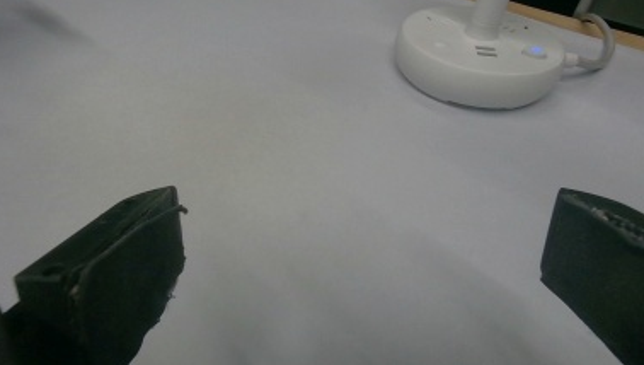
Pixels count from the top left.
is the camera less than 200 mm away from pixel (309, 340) Yes.
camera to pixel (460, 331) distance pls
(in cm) 14.4 cm.
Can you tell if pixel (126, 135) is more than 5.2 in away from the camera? Yes.
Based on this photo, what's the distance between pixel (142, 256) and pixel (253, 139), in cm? 15.6 cm.
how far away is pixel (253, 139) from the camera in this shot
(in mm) 221 mm.
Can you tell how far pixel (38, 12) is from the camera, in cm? 33.6 cm.
